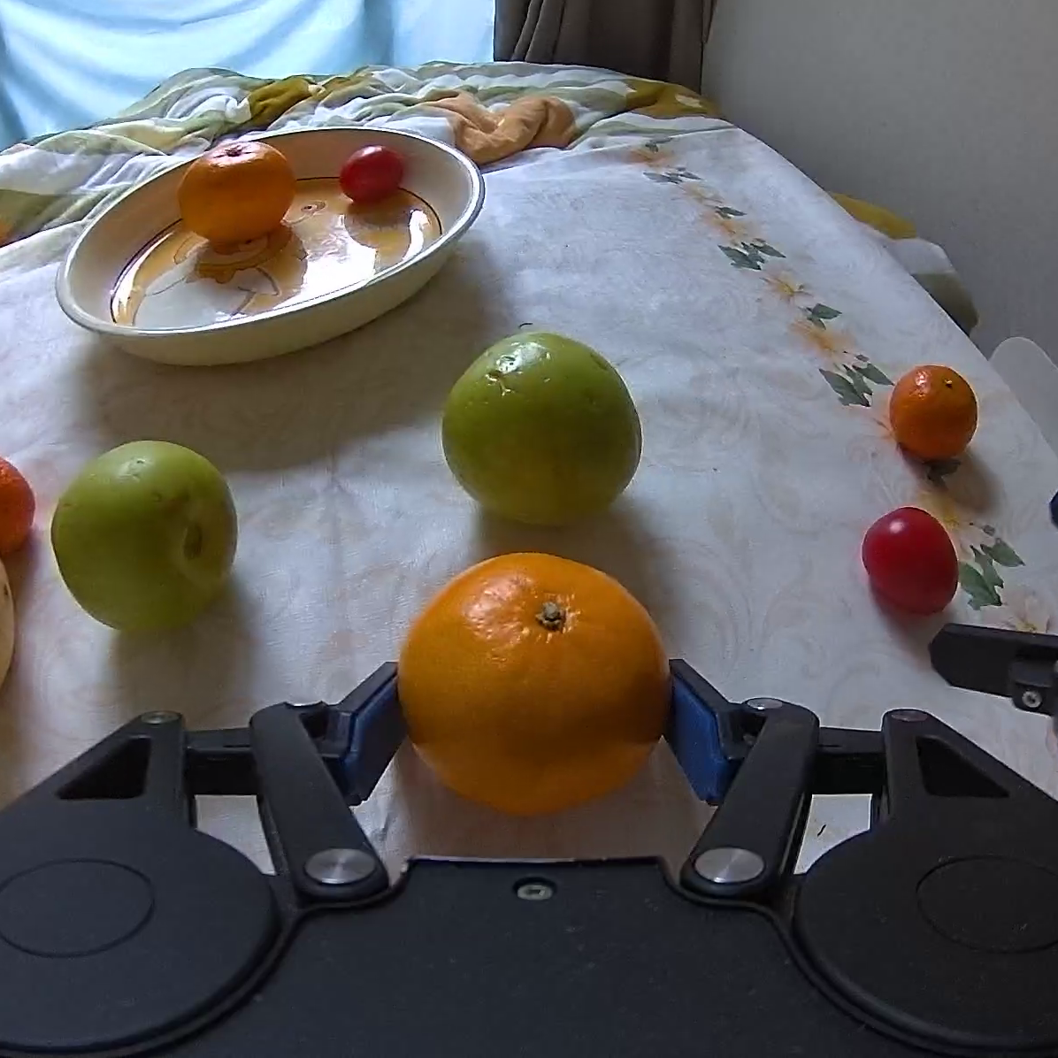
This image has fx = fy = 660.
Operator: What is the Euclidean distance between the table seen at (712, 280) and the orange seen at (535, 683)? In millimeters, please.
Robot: 235 mm
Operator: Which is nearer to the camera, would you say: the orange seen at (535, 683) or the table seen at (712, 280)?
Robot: The orange
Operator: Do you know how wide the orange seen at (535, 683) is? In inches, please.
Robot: 2.0 in
